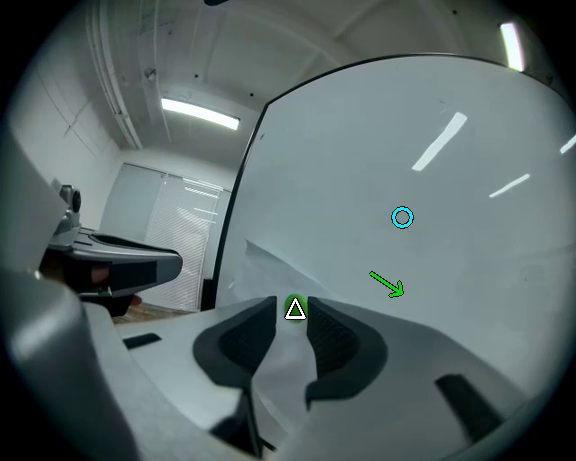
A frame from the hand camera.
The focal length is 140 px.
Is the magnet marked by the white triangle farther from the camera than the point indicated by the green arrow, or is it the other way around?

The magnet marked by the white triangle

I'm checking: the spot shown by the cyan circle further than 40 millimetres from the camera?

Yep

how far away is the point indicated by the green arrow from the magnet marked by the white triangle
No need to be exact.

About 109 millimetres

